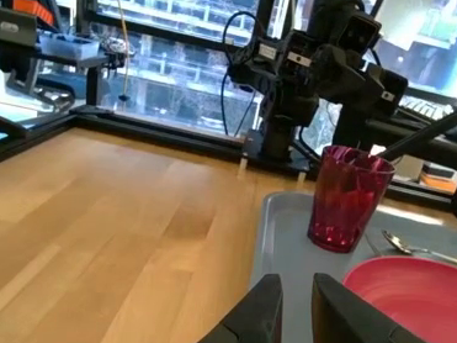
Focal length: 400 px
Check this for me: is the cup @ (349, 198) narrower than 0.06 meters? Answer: no
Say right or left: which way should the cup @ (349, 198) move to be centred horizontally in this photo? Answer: left
